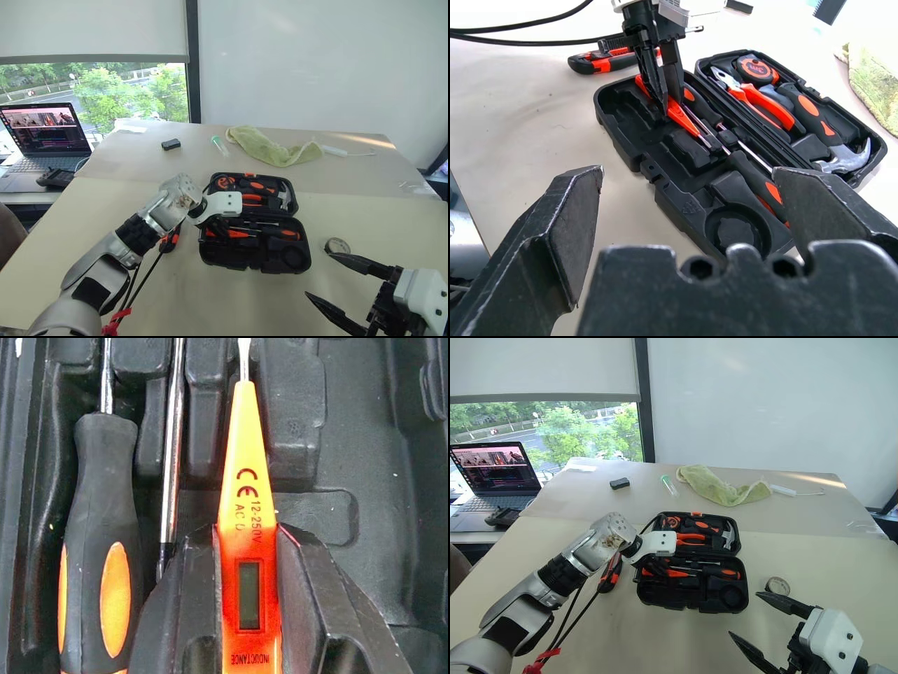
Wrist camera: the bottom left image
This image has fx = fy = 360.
How far from the spot at pixel <289, 419> is the small orange screwdriver at <241, 572>? Roughly is fine. Answer in a sentence.
Answer:
It comes to 46 mm.
For the spot at pixel <250, 506> and the spot at pixel <344, 620>, whose distance to the camera is larger? Answer in a sentence.
Answer:
I think the spot at pixel <250, 506>.
Can you see whether the spot at pixel <326, 649> or the spot at pixel <424, 550> is farther from the camera? Tell me briefly.
Answer:
The spot at pixel <424, 550>, by depth.
Can you tell how far the long screwdriver at <96, 572> is from the camera? Roughly is fine. Tell me briefly.
Answer:
Roughly 92 mm.
How much distance separates the camera from the small orange screwdriver at <241, 572>? Roughly is fine. Answer in a sentence.
Answer:
It's about 91 mm away.
